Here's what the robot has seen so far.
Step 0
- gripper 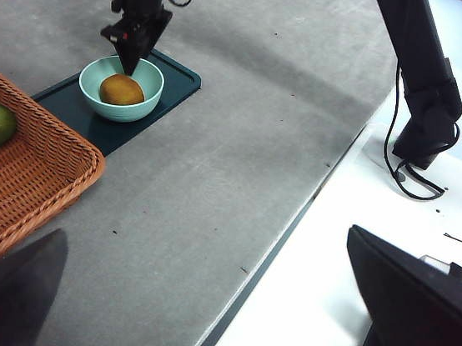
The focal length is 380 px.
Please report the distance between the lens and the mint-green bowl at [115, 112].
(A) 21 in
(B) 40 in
(A)
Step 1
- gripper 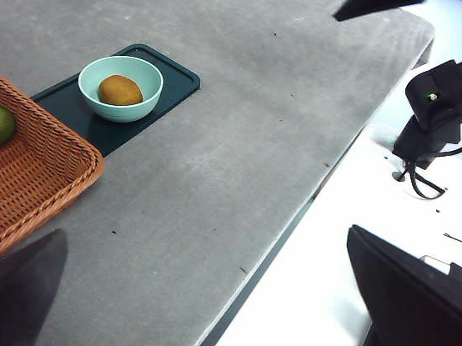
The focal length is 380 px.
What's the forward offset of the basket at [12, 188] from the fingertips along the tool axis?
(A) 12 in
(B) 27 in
(A)
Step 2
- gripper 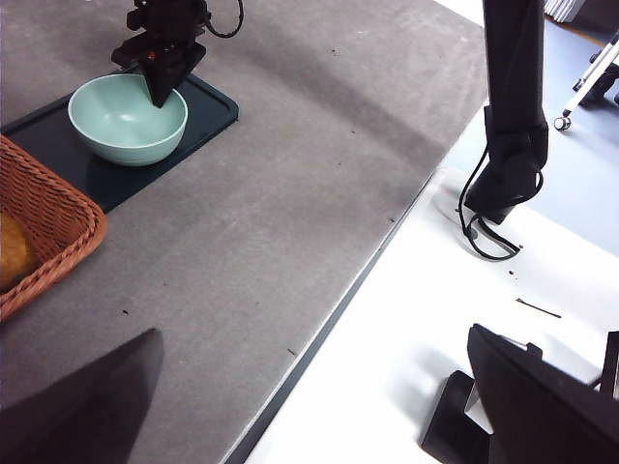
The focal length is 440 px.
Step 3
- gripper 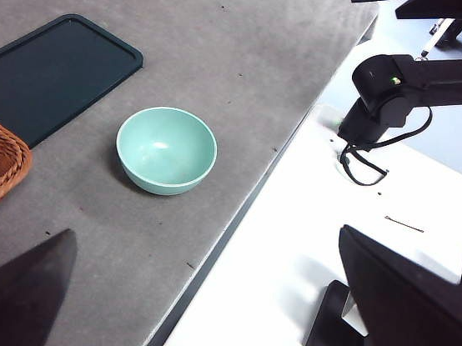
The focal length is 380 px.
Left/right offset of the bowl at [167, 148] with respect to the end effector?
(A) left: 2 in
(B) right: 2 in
(A)
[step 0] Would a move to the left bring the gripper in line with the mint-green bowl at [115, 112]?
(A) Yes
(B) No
(A)
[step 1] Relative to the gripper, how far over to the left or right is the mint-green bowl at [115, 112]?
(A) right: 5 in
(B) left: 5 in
(B)
